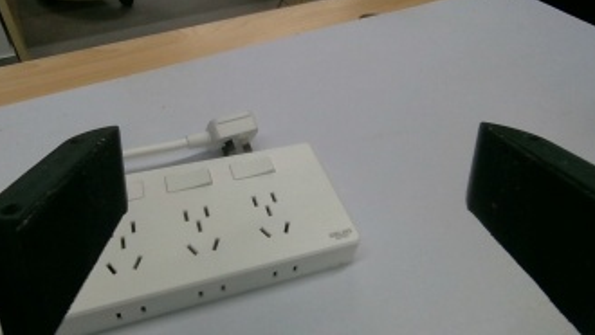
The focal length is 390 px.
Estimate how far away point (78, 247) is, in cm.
7.5
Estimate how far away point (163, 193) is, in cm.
25.1
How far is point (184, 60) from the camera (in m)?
0.442
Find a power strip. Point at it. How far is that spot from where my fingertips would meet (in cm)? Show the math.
Where the fingertips would meet: at (287, 145), depth ≈ 11.4 cm
Power strip: at (237, 224), depth ≈ 23.9 cm
Forward = object depth − fingertip depth = 23.9 − 11.4 = 12.5 cm
Right of the fingertips ≈ -2.0 cm
Down from the fingertips ≈ 5.7 cm
Straight-line distance = √(forward² + right² + down²) = √(12.5² + (-2.0)² + 5.7²) = 13.9 cm
